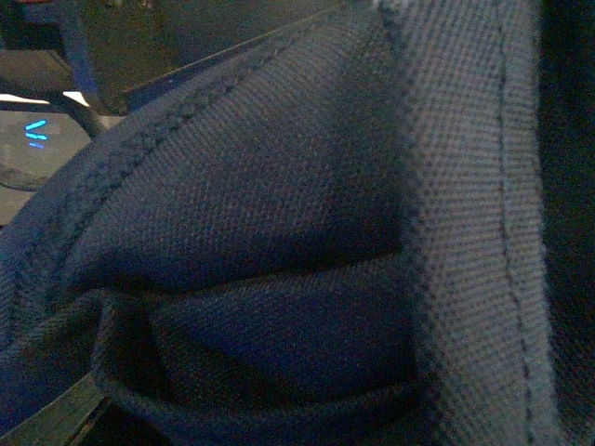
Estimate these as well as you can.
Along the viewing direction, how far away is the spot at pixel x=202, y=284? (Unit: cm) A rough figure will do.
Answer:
7
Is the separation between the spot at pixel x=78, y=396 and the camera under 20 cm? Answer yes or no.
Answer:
yes
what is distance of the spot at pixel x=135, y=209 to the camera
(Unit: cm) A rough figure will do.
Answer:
7
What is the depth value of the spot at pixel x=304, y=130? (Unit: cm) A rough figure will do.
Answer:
6
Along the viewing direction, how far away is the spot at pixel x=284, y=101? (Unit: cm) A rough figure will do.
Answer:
6
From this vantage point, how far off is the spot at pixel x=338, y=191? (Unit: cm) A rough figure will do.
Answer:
6
